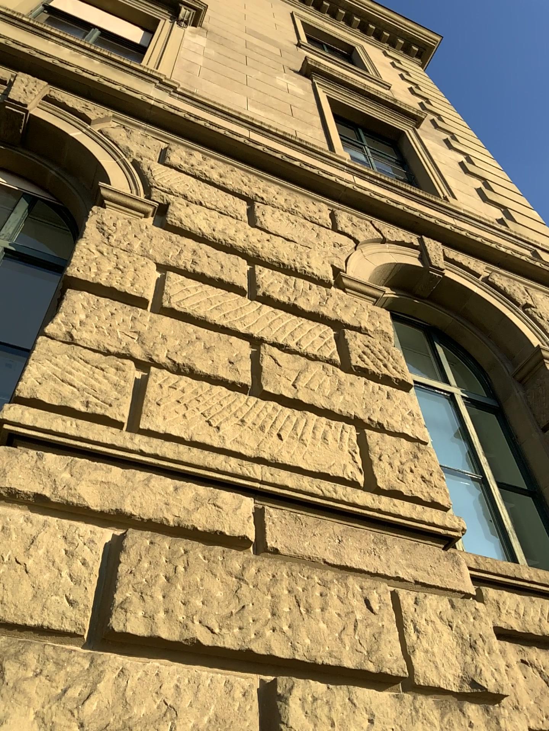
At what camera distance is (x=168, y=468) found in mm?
2850

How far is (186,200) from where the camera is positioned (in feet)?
16.1

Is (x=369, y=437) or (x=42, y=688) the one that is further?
(x=369, y=437)

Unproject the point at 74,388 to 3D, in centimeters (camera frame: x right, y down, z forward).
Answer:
(-96, 14, 295)

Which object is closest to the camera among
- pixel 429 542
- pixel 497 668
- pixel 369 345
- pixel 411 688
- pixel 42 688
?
pixel 42 688

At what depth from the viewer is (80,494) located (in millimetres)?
2535

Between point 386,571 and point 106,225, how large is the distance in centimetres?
281

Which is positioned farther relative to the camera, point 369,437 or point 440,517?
point 369,437

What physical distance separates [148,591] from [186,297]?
6.75ft

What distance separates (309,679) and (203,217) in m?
3.47

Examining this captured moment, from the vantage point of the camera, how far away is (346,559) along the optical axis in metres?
2.92

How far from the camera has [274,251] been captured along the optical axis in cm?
493

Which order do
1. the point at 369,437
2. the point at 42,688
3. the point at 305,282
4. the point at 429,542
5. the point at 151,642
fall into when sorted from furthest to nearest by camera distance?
the point at 305,282 > the point at 369,437 > the point at 429,542 > the point at 151,642 > the point at 42,688

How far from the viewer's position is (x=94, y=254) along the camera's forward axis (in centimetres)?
380

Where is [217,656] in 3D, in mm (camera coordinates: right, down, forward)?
(-211, 1127, 2301)

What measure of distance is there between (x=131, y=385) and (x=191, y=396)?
33cm

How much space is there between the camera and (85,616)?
218 centimetres

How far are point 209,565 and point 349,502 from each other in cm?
93

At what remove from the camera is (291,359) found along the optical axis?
388 cm

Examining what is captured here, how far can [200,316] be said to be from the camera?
383 centimetres

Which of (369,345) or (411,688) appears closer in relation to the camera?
(411,688)

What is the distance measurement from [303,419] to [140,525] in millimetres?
1218

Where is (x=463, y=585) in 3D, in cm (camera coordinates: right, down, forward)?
(96, 115, 309)
